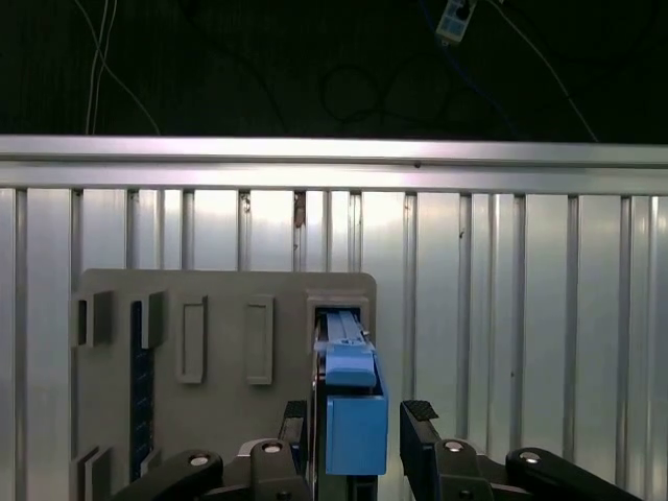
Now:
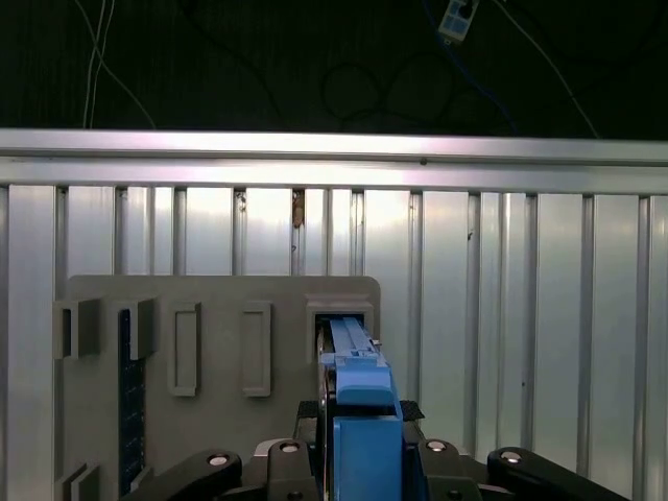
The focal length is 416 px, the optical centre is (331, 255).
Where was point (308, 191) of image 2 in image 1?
[309, 193]
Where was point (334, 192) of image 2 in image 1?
[333, 194]
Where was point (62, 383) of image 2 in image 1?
[77, 374]
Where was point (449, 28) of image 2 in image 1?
[446, 30]
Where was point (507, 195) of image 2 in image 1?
[497, 196]
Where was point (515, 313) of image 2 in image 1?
[504, 307]
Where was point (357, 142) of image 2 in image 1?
[354, 146]
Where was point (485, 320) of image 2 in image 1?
[476, 314]
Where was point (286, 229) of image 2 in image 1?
[288, 228]
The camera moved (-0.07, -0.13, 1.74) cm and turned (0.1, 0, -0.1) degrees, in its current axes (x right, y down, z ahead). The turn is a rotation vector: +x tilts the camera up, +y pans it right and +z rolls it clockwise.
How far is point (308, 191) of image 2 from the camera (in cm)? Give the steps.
Same point in image 1: (309, 193)
Lens distortion: small
With the camera's turn undone = (309, 193) rotated by (-0.1, 0, 0.1) degrees = (309, 194)
Disparity in y = 194 - 191 = 3 px, too small to triangulate
Depth by eye ≈ 28.2 cm
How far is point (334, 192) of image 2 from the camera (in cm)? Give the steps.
Same point in image 1: (333, 194)
Lens distortion: small
With the camera's turn undone = (333, 194) rotated by (-0.1, 0, 0.1) degrees = (333, 195)
Disparity in y = 195 - 192 = 3 px, too small to triangulate
Depth by eye ≈ 28.2 cm
